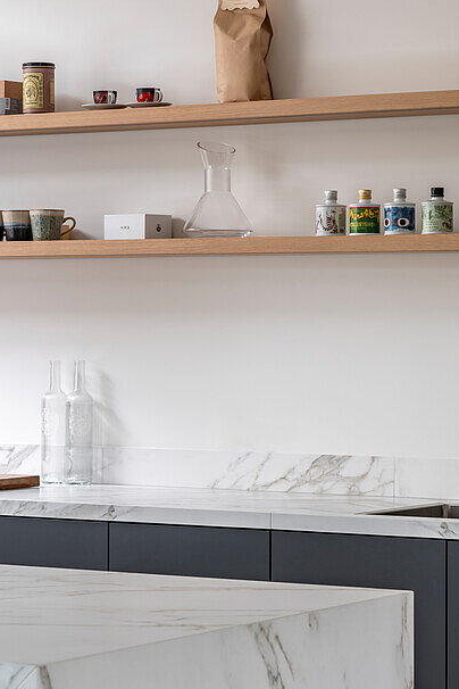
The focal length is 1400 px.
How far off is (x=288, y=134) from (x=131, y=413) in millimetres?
932

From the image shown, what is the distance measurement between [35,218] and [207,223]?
20.7 inches

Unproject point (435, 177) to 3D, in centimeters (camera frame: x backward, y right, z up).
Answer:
(-376, 55, 45)

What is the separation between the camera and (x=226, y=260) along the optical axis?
13.2 feet

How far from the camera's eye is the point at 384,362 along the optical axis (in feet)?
12.5

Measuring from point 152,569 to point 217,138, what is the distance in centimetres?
128

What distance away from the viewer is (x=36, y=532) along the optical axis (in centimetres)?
360

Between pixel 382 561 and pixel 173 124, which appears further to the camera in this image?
pixel 173 124

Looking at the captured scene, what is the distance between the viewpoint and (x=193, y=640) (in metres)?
1.52

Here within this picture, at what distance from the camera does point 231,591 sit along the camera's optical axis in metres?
1.87

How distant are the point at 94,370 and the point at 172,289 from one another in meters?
0.35

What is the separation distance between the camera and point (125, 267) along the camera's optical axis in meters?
4.14

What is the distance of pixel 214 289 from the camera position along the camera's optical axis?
4023mm

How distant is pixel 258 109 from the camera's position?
12.3 feet

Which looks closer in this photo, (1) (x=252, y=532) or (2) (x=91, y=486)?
(1) (x=252, y=532)

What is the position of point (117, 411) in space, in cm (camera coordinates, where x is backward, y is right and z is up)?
(-415, -33, -20)

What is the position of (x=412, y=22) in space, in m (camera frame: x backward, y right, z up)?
(-3.78, 0.50, 0.87)

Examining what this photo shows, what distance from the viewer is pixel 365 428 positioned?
3831 millimetres

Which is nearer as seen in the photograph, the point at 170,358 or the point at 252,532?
the point at 252,532

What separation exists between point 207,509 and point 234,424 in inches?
23.5

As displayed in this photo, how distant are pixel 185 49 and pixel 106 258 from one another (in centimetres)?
65
